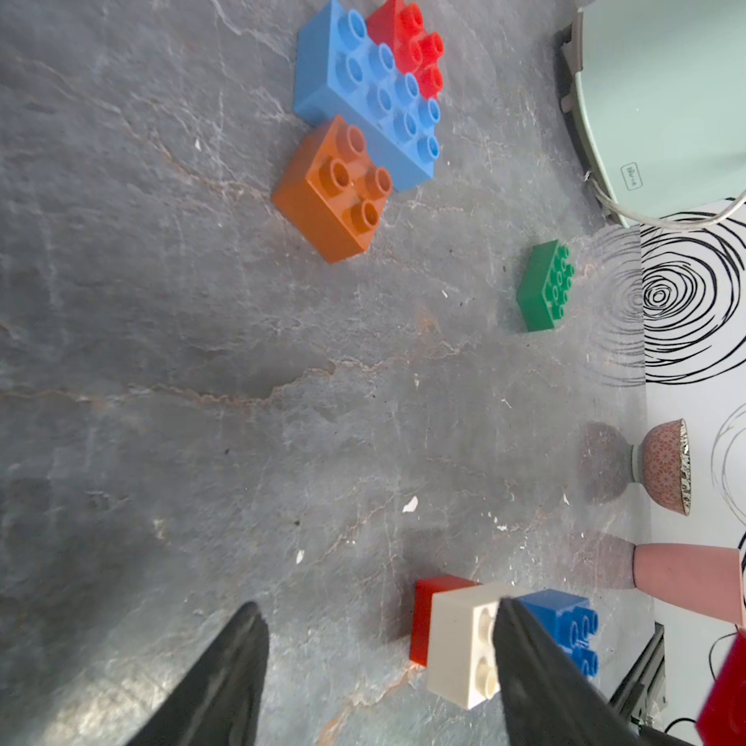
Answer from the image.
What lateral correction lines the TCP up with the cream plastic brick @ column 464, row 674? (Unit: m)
Right 0.03 m.
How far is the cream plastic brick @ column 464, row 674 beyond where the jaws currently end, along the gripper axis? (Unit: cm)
Approx. 3 cm.
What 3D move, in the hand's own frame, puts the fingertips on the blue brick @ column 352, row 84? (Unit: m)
Left 0.01 m; up 0.11 m; forward 0.11 m.
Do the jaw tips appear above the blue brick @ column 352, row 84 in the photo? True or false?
False.
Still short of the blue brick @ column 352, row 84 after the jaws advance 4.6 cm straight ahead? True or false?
True.
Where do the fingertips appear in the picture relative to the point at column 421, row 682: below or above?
Above.
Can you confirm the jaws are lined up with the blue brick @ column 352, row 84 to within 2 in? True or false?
False.
